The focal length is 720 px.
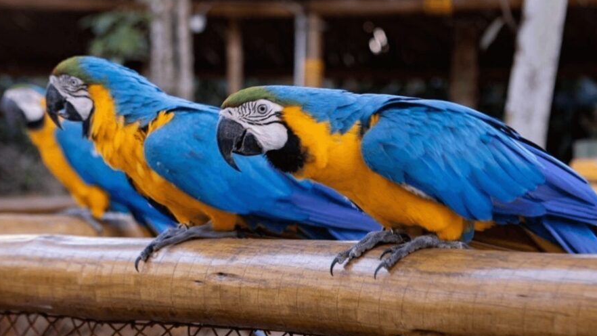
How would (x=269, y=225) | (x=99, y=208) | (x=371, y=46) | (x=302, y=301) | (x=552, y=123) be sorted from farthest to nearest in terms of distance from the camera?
(x=552, y=123)
(x=371, y=46)
(x=99, y=208)
(x=269, y=225)
(x=302, y=301)

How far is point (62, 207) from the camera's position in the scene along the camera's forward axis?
183 inches

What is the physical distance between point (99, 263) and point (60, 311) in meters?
0.13

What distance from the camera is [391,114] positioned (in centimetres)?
139

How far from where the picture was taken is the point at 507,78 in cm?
905

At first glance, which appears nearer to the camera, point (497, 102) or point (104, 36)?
point (104, 36)

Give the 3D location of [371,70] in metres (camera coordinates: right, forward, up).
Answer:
(0.90, 8.92, 1.21)

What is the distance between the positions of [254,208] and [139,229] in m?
1.42

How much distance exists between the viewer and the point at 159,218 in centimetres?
270

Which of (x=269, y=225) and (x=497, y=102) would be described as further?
(x=497, y=102)

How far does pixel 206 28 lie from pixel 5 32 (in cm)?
228

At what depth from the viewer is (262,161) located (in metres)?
1.80

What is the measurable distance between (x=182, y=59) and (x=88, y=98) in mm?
3039

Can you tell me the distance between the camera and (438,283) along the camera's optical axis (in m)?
1.04

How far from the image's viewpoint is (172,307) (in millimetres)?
1276

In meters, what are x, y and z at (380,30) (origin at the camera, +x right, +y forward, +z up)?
(0.85, 7.46, 1.42)

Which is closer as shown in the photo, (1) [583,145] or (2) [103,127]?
(2) [103,127]

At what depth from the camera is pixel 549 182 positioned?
142cm

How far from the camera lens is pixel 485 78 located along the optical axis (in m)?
9.14

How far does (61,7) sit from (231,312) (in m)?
5.45

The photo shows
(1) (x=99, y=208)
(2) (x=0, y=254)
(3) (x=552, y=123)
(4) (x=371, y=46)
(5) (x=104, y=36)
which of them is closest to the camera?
(2) (x=0, y=254)

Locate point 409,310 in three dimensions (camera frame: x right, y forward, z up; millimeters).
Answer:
(160, 1038, -205)

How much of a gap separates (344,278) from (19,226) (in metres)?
1.97
